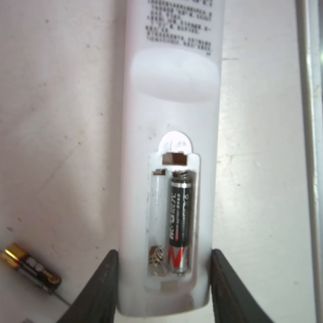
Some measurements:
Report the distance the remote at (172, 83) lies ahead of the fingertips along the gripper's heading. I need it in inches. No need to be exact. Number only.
1
